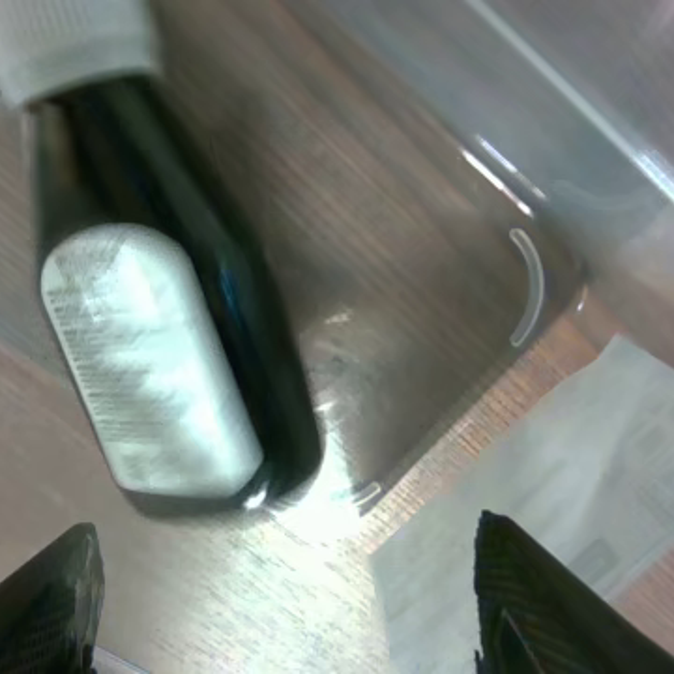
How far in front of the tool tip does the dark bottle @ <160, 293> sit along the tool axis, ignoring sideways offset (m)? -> 0.040 m
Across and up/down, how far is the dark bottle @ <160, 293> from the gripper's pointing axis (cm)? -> 2.0 cm to the left; 2.9 cm up
